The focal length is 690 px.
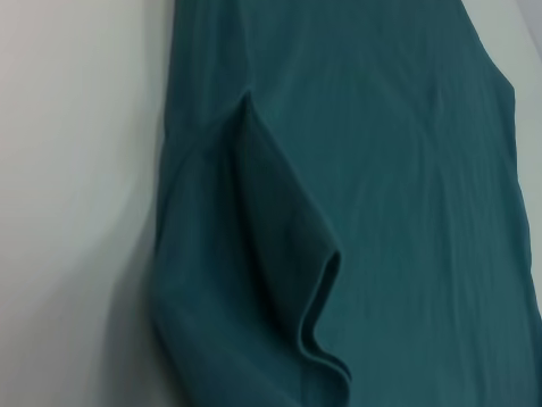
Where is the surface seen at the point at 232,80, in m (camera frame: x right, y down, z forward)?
(-0.014, -0.046, 0.261)

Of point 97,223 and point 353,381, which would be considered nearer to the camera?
point 97,223

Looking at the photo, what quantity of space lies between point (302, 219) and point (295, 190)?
1.1cm

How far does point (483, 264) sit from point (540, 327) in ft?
0.423

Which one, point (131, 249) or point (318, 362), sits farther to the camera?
point (318, 362)

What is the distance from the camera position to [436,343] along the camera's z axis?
42.0 cm

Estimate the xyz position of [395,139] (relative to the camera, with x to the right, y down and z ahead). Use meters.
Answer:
(0.082, -0.042, 0.458)

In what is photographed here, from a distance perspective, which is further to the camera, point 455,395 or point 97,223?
point 455,395

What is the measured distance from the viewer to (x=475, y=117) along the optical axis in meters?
0.658

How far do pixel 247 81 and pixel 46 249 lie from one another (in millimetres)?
108

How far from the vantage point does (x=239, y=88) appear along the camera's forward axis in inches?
10.24

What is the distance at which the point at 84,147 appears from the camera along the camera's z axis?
0.702 ft

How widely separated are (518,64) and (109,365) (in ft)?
2.880

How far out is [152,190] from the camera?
9.29 inches

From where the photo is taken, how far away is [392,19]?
0.517 m

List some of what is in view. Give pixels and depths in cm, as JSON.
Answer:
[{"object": "shirt", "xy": [393, 183], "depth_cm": 43.3}]

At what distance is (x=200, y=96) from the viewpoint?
256 millimetres

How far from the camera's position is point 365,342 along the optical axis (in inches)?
13.40
